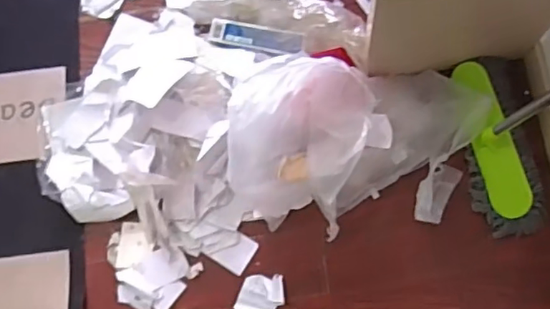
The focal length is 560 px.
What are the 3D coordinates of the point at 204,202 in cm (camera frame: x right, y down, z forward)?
(-15.2, 10.6, 128.8)

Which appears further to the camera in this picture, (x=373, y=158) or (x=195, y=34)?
(x=195, y=34)

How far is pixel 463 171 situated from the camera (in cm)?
125.2

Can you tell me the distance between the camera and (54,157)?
4.430ft

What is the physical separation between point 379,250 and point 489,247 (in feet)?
0.793

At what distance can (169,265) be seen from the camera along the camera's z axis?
1287 millimetres

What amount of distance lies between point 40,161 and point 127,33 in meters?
0.360

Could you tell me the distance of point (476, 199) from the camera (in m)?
1.218

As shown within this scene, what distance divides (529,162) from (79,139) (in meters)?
1.023

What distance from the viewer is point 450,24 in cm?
110.7

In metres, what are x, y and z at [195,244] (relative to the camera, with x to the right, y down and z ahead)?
(-0.171, 0.200, 1.291)

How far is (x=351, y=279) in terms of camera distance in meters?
1.236

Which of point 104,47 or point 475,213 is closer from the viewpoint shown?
point 475,213

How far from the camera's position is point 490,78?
3.986ft

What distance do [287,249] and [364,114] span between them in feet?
1.143

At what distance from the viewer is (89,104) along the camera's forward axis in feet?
4.505

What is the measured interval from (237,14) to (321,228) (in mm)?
535

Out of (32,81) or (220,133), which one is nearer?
(220,133)

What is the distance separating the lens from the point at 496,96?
1.201 m

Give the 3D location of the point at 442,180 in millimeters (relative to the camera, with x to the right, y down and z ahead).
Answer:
(387, 60, 1249)

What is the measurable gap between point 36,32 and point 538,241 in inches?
50.51
